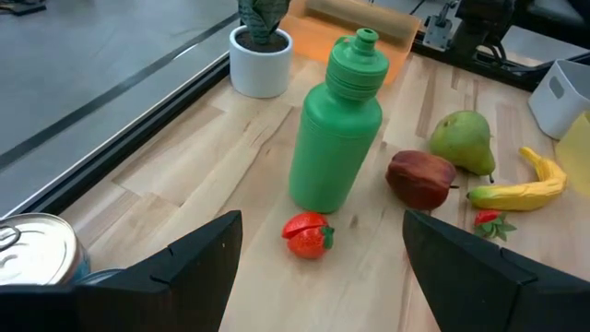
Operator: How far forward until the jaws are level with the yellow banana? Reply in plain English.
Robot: 24.9 centimetres or so.
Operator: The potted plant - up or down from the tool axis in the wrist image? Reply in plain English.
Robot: Up, in its own frame.
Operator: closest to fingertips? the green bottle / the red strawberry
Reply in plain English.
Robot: That would be the green bottle.
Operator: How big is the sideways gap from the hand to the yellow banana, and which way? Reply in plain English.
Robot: Probably 27.4 centimetres right.
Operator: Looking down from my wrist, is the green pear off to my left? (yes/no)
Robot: No
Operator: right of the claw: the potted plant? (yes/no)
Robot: No
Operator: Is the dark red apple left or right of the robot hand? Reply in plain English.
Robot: The answer is right.
